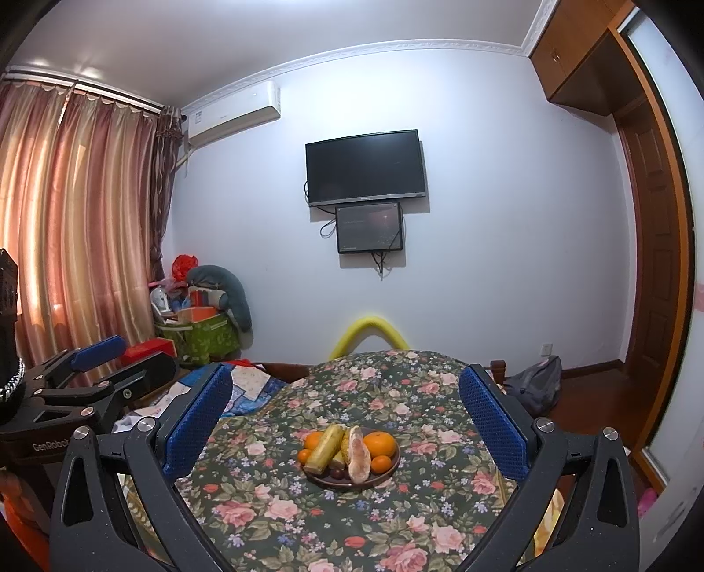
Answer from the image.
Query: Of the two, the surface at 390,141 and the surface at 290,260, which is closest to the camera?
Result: the surface at 390,141
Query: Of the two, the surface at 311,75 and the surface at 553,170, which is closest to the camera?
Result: the surface at 553,170
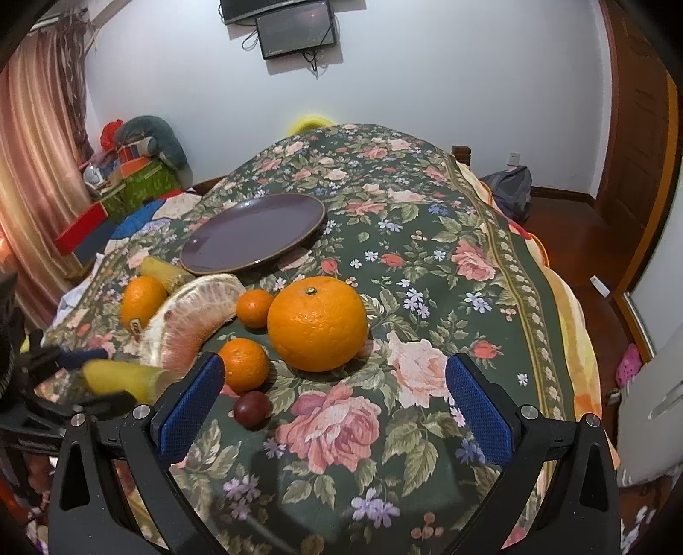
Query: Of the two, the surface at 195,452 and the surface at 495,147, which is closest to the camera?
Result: the surface at 195,452
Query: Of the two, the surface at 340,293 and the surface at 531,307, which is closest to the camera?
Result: the surface at 340,293
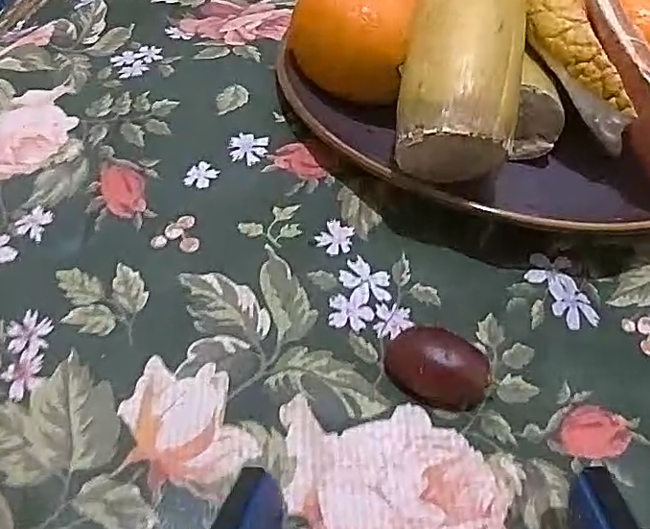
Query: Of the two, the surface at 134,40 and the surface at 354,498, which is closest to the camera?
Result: the surface at 354,498
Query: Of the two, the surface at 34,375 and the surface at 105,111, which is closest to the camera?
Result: the surface at 34,375
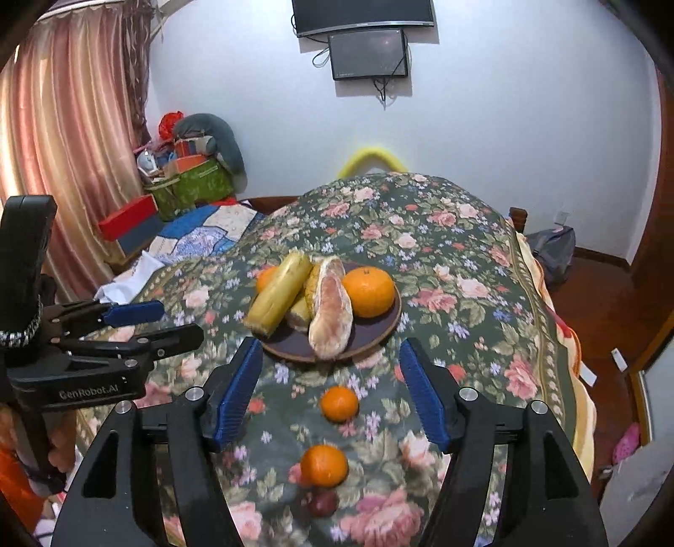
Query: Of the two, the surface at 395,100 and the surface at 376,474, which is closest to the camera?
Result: the surface at 376,474
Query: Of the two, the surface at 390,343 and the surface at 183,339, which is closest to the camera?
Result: the surface at 183,339
